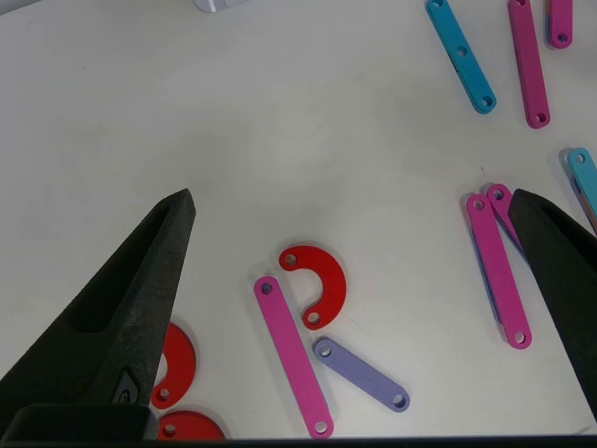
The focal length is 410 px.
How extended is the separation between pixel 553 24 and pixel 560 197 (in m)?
0.159

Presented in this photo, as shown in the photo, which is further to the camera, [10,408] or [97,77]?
[97,77]

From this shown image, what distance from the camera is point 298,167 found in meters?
0.345

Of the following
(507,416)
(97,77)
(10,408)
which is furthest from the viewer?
(97,77)

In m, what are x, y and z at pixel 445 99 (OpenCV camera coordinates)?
(0.131, -0.111, 0.352)

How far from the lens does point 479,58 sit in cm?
35.7

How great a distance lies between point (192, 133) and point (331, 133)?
0.388 ft

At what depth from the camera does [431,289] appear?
33.1cm

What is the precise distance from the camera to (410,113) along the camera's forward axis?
1.149 ft

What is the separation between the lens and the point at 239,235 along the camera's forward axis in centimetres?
33.8

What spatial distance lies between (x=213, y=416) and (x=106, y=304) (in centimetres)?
27.1

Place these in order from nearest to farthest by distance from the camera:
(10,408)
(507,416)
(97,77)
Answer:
1. (10,408)
2. (507,416)
3. (97,77)

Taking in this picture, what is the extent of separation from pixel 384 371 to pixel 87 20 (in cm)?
39.5

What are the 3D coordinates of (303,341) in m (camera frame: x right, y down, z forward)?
(0.005, 0.095, 0.327)

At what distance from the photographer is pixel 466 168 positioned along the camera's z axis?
0.344m

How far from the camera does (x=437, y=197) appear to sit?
1.118ft

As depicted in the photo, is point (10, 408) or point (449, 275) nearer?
point (10, 408)

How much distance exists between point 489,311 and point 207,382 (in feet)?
0.774

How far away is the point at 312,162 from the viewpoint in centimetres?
34.5

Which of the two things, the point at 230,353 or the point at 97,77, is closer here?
the point at 230,353

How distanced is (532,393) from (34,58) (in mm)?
508

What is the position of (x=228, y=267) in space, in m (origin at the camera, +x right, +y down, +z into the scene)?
(-0.057, 0.035, 0.335)

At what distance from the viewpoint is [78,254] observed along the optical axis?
0.337 m
